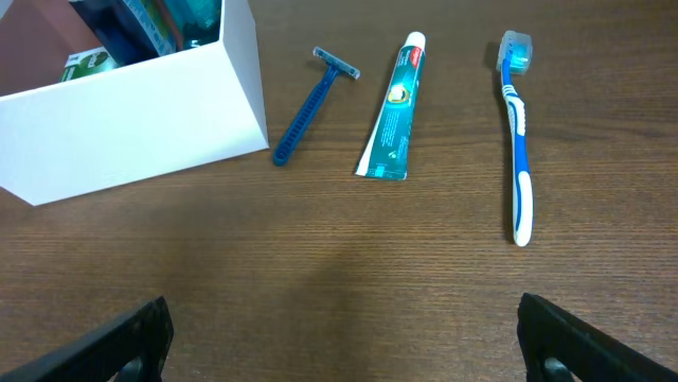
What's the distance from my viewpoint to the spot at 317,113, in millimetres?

287 mm

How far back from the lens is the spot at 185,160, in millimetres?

263 mm

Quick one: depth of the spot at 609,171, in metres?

0.220 m

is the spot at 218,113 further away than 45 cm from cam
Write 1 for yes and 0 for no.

0

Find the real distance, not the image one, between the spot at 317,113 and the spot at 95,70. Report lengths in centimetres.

21.3 cm

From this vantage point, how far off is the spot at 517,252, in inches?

7.8 in

